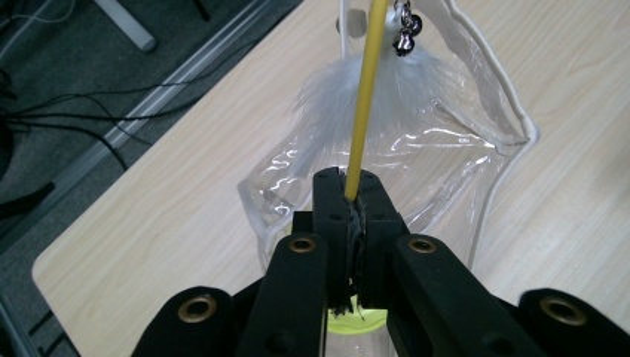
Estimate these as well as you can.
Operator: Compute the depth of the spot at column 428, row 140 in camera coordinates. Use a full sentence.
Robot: Measured from the camera, the spot at column 428, row 140 is 16 inches away.
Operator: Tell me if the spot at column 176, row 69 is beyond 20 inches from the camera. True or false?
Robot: true
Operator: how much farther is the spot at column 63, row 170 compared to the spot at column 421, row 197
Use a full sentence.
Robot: Measured from the camera, the spot at column 63, row 170 sits behind the spot at column 421, row 197 by 32 inches.
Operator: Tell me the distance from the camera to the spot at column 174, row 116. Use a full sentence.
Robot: The z-distance from the camera to the spot at column 174, row 116 is 47 inches.
